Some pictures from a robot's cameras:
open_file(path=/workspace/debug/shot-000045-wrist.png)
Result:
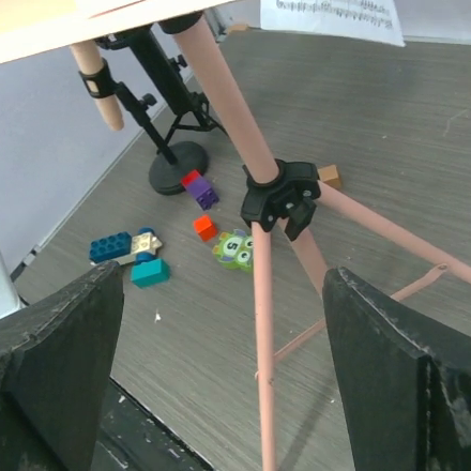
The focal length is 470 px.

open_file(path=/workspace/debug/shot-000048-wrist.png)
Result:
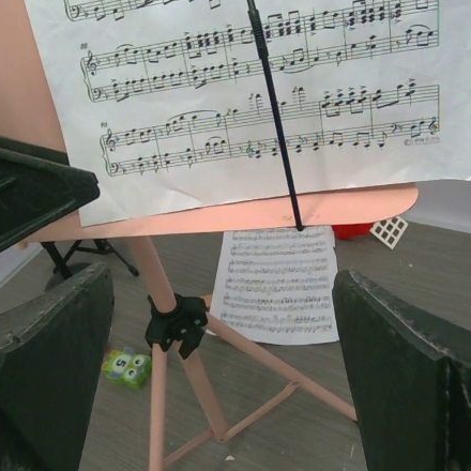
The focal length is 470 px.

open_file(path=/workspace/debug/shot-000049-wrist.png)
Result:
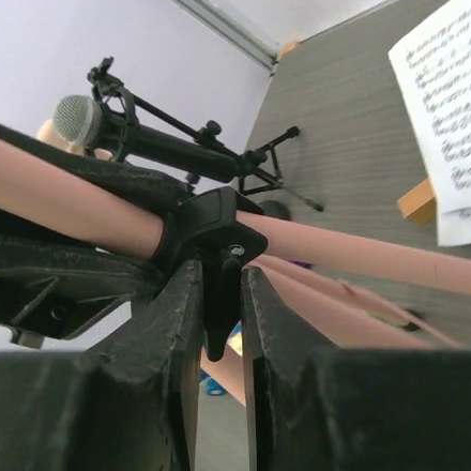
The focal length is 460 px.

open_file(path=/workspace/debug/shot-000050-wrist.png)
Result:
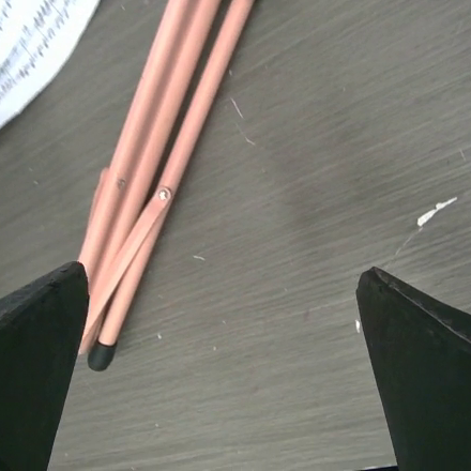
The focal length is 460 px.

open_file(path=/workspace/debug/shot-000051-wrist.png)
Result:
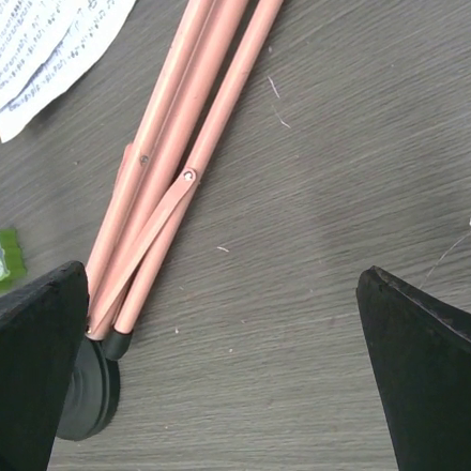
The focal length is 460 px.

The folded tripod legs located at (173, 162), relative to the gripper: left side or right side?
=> Left.
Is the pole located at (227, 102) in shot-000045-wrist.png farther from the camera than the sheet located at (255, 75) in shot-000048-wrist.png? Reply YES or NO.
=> YES.
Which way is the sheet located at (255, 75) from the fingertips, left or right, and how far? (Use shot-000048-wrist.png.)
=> 0.015 meters right.
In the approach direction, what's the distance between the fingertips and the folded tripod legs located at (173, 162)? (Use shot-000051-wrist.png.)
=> 0.144 meters.
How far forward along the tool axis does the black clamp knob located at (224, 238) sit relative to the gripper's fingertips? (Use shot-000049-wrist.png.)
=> 0.009 meters.
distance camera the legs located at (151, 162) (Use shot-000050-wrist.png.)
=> 0.321 meters.
